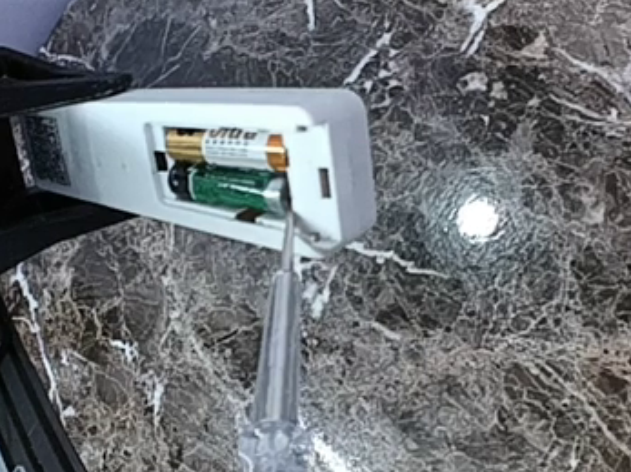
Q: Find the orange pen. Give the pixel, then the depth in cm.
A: I'd need a view that shows the orange pen, and this one doesn't.
Q: Point (284, 427): less than 20 centimeters from camera?
A: yes
Q: closer to camera: the green battery or point (406, 273)? Tell me briefly.
A: The green battery sits closer.
